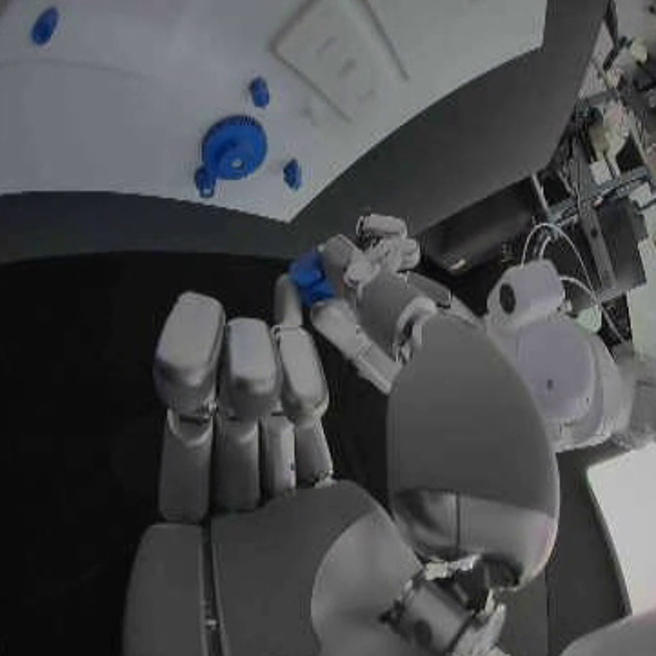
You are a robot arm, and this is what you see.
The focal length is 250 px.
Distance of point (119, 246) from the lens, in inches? 9.4 inches
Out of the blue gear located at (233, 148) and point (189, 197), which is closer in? the blue gear located at (233, 148)
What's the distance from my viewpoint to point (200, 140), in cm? 17.8 centimeters
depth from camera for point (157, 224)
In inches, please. 9.7 inches
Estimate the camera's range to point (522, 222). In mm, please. 1084 millimeters
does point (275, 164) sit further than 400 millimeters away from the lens nope
